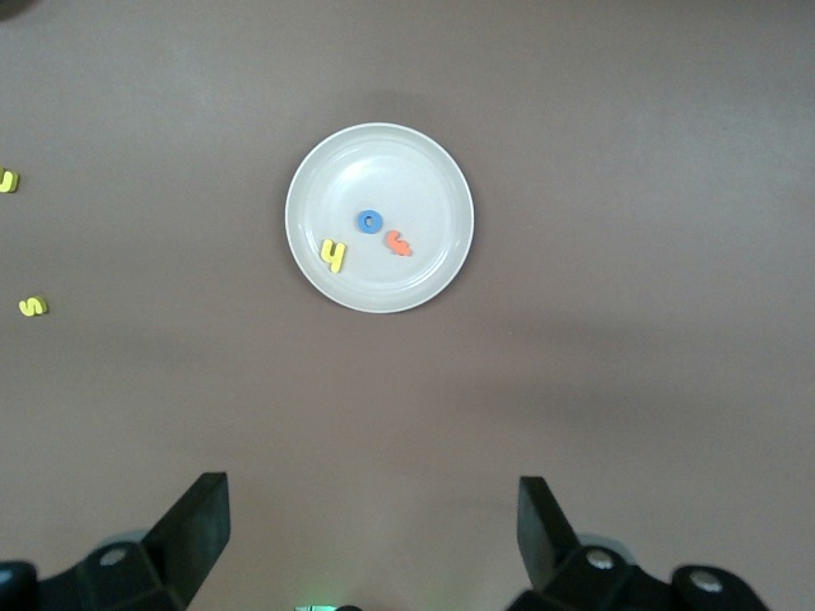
**narrower than 0.1m, the plate?**
no

**How far back from the lens is the plate?**
~0.533m

